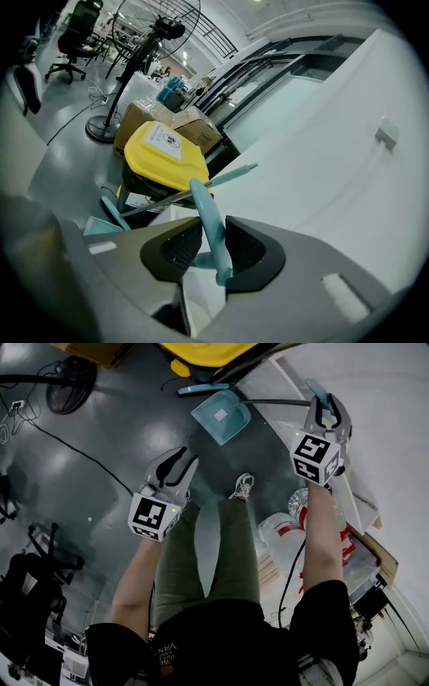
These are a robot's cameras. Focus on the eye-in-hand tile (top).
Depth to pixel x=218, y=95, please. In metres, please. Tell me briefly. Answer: 1.78 metres or so.
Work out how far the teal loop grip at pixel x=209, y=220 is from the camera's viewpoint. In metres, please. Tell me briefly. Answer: 0.09 metres from the camera.
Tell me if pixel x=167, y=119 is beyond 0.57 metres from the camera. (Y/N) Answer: Y
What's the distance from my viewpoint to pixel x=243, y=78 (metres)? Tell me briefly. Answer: Its depth is about 1.47 metres.
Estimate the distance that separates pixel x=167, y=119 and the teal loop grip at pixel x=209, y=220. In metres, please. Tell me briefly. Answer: Best guess: 0.91 metres.
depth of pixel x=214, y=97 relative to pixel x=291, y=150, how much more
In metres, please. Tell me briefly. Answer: Depth difference is 1.93 metres.
